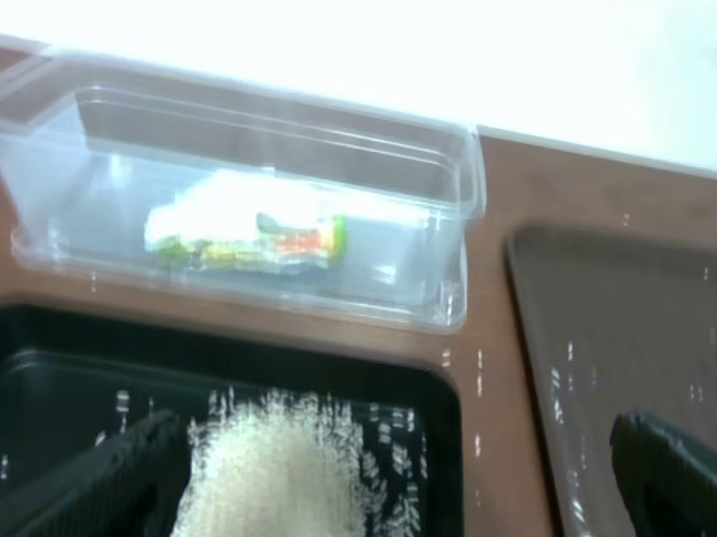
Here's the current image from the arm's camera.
Do you know how far the fingertips are from the black tray located at <13, 388>, in centimeters? A rough figure will do. Number only.
Answer: 28
